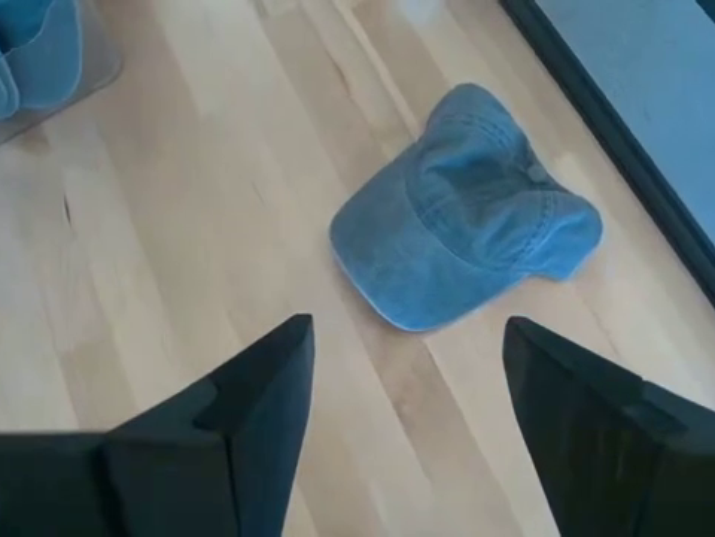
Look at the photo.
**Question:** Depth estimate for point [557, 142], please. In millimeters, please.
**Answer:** 454 millimeters

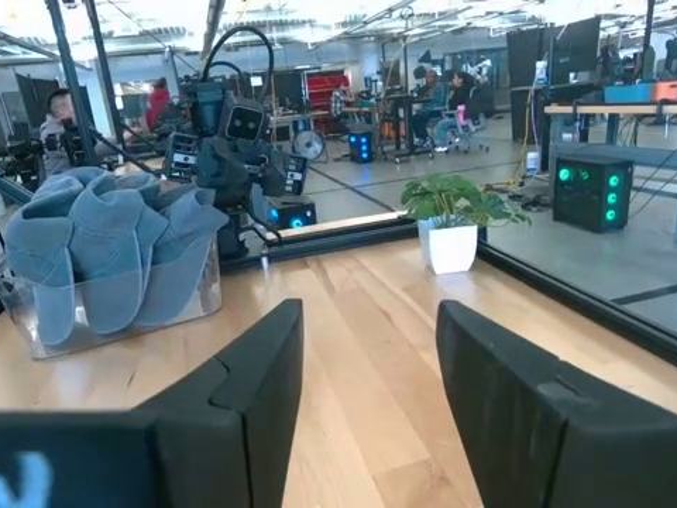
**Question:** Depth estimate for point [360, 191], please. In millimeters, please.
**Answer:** 4197 millimeters

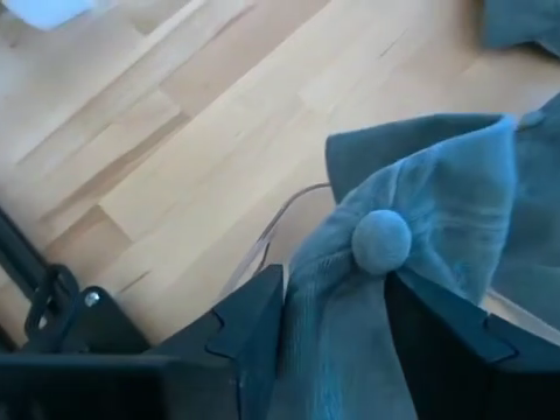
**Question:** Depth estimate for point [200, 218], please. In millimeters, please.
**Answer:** 317 millimeters

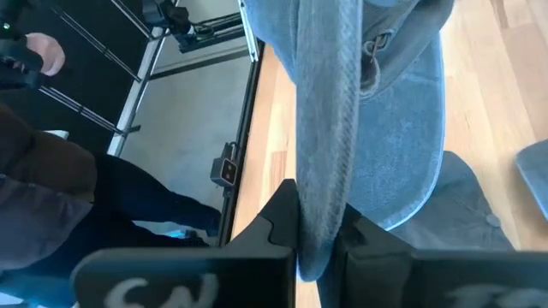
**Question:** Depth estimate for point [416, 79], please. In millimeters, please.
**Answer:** 150 millimeters

